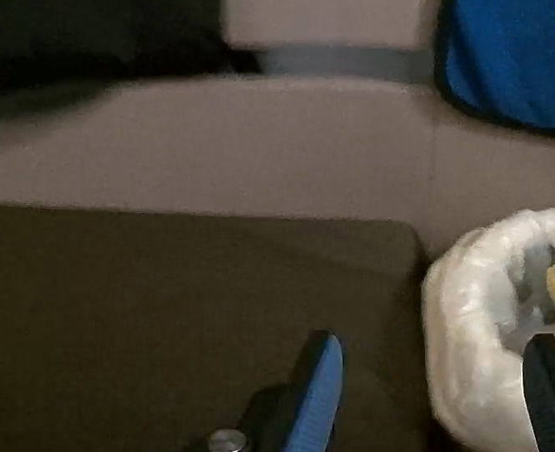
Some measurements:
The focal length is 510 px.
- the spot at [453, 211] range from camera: 37.8 centimetres.
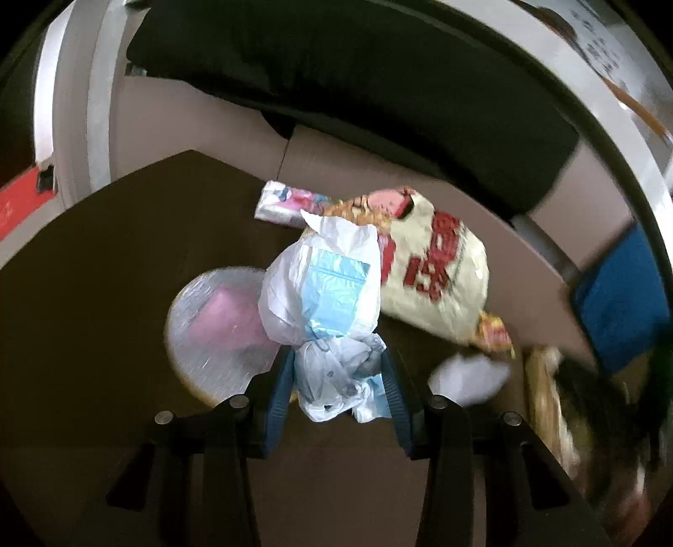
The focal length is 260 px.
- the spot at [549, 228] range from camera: 23.8 centimetres.
